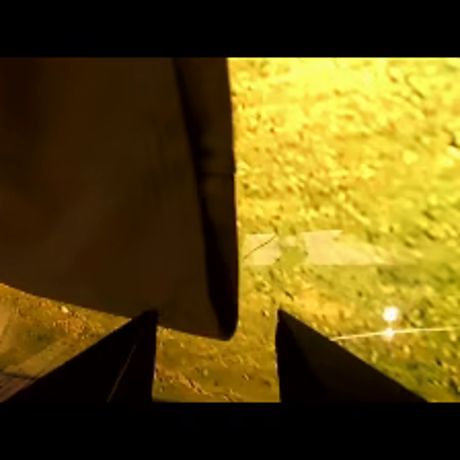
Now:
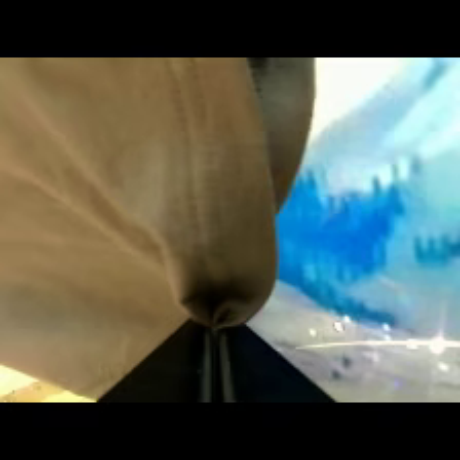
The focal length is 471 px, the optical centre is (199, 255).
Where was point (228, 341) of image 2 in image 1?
on the gripper
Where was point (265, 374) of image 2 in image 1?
on the gripper
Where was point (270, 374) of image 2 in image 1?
on the gripper
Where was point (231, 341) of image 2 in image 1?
on the gripper
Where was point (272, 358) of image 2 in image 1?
on the gripper
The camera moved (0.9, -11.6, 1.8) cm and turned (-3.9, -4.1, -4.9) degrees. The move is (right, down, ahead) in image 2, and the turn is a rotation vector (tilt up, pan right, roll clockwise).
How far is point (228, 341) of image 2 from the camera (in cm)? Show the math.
Match in image 1: it moves with the camera, so can't triangulate
Depth: about 13.8 cm
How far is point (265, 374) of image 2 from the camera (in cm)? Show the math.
Match in image 1: it moves with the camera, so can't triangulate
Depth: about 11.5 cm
